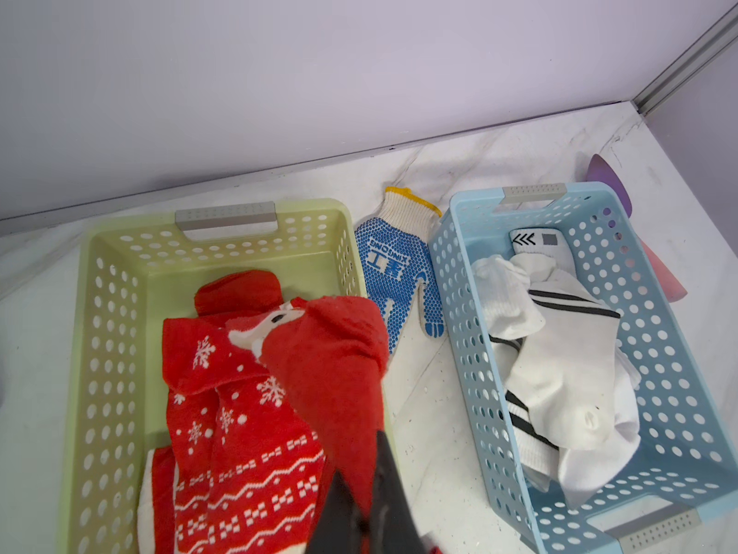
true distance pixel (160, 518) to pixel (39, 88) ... 0.322 meters
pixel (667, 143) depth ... 0.561 meters
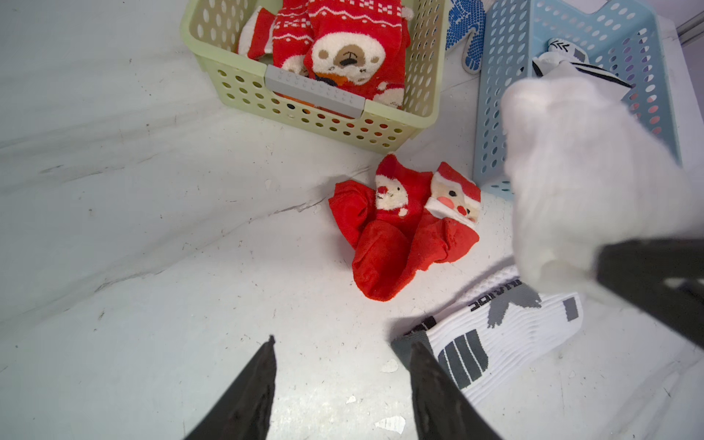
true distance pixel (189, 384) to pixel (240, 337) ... 0.049 meters
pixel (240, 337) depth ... 0.219 meters
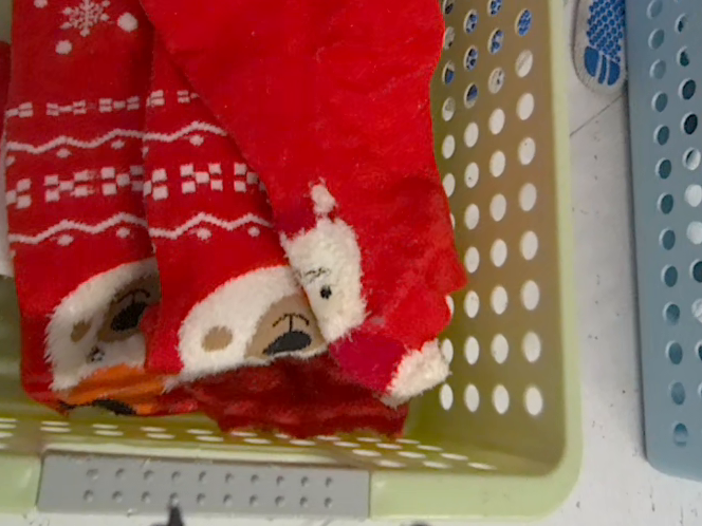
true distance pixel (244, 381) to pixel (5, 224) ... 0.088 meters
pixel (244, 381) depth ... 0.237 meters
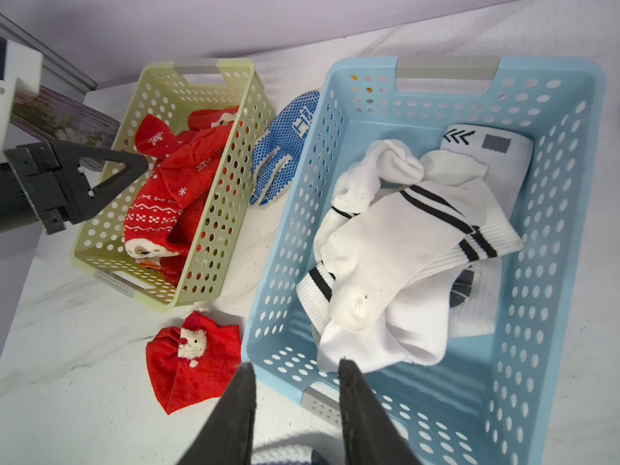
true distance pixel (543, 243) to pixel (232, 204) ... 0.305 meters
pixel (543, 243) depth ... 0.211 meters
